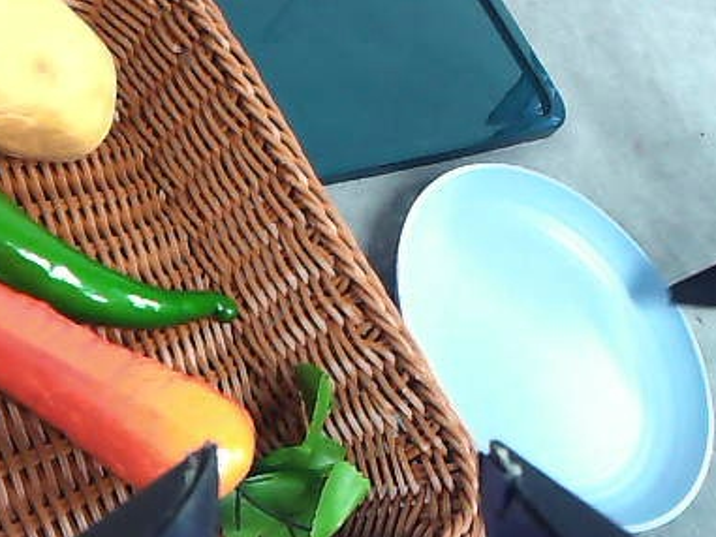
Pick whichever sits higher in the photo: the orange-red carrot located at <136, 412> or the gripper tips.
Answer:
The orange-red carrot located at <136, 412>.
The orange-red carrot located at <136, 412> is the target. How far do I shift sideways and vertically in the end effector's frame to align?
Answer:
Left 6.8 centimeters / down 5.5 centimeters.
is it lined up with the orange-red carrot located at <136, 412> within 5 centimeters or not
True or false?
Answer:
False.
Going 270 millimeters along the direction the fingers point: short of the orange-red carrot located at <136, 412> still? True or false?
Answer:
False.
